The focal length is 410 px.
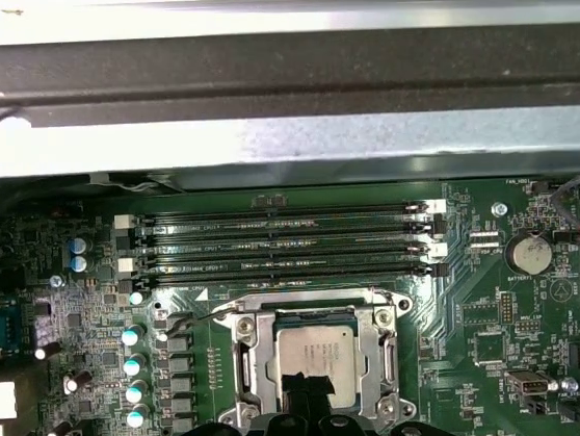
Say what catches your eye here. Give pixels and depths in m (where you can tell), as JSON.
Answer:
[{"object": "cpu cover", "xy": [244, 363], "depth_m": 0.205}, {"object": "thin wire lever", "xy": [185, 322]}]

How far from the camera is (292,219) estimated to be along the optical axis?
209mm

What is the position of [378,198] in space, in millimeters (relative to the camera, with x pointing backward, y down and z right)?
(-211, -10, 45)

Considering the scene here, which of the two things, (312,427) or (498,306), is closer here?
(312,427)

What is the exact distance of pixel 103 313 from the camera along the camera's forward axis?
20.5cm

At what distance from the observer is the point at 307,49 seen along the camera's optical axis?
2.34 inches

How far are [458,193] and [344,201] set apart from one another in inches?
2.37

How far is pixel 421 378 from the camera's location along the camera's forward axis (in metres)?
0.213

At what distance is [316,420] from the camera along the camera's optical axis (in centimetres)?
11.5

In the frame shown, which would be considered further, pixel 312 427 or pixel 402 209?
pixel 402 209

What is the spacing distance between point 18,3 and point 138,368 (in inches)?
8.18

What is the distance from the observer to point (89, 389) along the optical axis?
20.4 cm

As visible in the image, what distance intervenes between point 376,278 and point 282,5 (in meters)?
0.157

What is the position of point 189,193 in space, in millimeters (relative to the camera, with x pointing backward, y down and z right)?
(-208, -13, -51)

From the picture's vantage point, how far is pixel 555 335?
21.7 cm

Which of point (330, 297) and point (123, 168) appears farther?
point (330, 297)

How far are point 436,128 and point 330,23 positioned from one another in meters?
0.192

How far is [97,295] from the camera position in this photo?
205 mm
